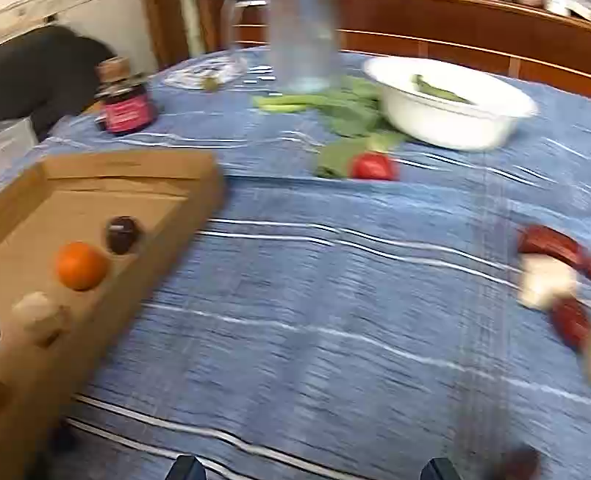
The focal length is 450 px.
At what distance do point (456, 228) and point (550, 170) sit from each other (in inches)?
5.64

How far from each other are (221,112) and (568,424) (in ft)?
1.47

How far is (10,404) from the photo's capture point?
20.3 centimetres

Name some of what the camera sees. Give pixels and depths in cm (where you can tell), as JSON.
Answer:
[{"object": "clear pitcher", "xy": [300, 34]}, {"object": "table", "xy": [317, 318], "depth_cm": 23.4}, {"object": "white bowl", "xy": [446, 123], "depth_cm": 35.3}, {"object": "dark jar", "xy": [125, 109], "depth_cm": 47.2}]

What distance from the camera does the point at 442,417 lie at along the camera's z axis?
0.18m

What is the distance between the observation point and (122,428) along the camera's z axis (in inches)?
7.50

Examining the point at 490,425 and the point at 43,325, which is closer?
the point at 490,425

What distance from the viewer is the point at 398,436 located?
0.576ft

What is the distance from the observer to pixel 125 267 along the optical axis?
9.13 inches

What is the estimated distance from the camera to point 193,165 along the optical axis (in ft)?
1.07

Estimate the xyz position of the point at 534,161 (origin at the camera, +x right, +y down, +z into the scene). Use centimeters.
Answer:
(21.0, -8.1, 36.4)

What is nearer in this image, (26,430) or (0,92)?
(26,430)

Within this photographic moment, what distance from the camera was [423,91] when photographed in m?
0.42

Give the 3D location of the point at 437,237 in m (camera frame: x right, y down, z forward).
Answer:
(0.091, -0.004, 0.283)

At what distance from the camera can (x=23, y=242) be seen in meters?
0.34

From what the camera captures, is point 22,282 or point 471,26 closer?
point 22,282

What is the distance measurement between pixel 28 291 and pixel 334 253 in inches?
8.41

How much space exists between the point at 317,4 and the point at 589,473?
451 millimetres
